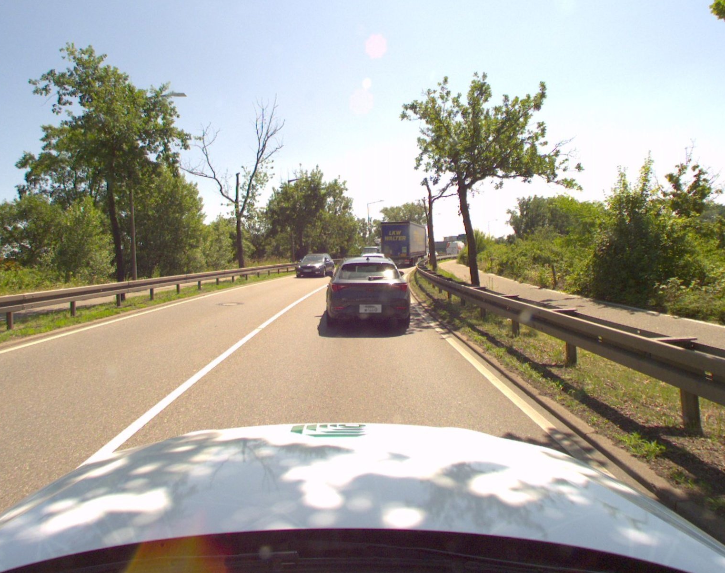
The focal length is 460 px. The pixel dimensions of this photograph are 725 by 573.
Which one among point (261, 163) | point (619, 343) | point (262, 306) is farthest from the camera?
point (261, 163)

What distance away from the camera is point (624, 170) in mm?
11856

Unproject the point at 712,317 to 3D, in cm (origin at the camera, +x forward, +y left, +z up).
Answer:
(879, -607, -50)

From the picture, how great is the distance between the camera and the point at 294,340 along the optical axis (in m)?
8.19

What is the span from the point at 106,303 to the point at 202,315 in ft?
15.4

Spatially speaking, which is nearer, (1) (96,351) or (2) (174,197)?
(1) (96,351)

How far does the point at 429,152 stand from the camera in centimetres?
1483

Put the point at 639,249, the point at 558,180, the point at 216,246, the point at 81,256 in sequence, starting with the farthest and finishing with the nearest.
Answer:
the point at 216,246
the point at 81,256
the point at 558,180
the point at 639,249

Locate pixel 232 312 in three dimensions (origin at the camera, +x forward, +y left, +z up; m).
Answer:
(11.85, 3.44, -0.66)

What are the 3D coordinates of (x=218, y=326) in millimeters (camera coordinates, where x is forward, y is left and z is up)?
(9597, 3087, -827)

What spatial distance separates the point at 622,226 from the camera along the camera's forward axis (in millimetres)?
11718

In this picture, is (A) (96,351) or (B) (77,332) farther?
(B) (77,332)

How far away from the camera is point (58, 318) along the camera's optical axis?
31.6 feet

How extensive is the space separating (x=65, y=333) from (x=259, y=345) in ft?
13.8

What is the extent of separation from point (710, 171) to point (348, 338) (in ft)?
49.5

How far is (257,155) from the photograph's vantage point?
2530 cm

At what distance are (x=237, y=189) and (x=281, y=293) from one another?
11074mm

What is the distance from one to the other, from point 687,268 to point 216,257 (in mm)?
28946

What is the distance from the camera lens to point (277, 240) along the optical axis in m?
51.4

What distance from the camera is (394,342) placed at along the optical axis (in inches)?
329

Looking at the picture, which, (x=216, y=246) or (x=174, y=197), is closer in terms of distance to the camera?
(x=174, y=197)

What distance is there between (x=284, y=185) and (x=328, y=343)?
1225 inches

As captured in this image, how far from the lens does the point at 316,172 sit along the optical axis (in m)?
36.3
